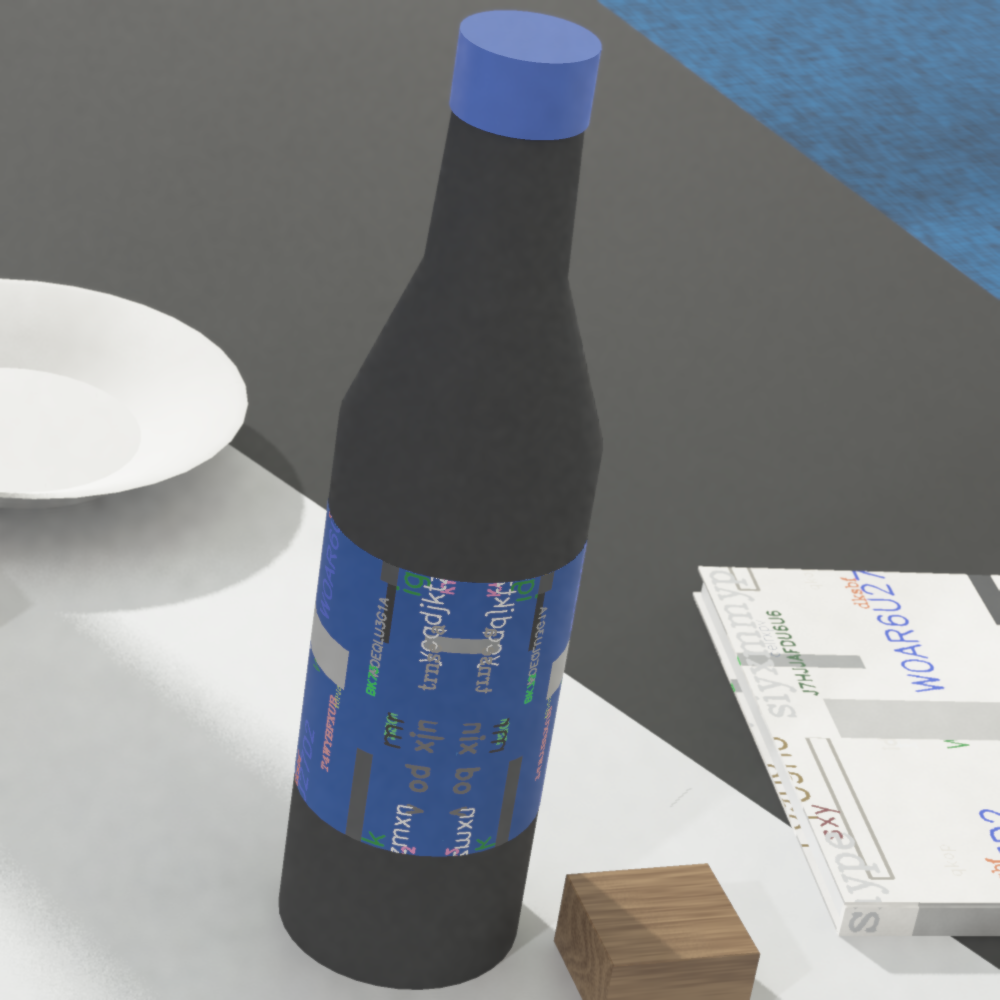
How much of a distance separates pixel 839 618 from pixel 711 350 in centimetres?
19.5

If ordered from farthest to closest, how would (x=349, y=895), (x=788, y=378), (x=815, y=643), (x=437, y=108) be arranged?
(x=437, y=108), (x=788, y=378), (x=815, y=643), (x=349, y=895)

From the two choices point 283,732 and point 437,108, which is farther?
point 437,108

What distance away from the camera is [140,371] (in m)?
0.910

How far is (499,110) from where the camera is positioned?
0.581 m

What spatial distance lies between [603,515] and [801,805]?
16.8cm

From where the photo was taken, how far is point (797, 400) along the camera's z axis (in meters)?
0.981

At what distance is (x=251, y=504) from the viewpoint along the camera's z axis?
86.6 cm

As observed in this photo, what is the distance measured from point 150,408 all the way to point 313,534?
0.259 feet

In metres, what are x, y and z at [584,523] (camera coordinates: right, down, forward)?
(0.019, 0.005, 0.633)

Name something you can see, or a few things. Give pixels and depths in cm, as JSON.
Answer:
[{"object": "block", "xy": [654, 936], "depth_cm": 67.1}]

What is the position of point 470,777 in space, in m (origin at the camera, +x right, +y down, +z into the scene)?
(-0.007, 0.064, 0.646)

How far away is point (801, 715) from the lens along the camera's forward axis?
0.786 m

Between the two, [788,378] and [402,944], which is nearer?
[402,944]

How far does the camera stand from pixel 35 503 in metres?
0.838

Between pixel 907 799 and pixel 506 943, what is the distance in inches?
5.17

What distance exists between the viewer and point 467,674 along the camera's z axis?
63.1cm

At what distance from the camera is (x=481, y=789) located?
25.57 inches
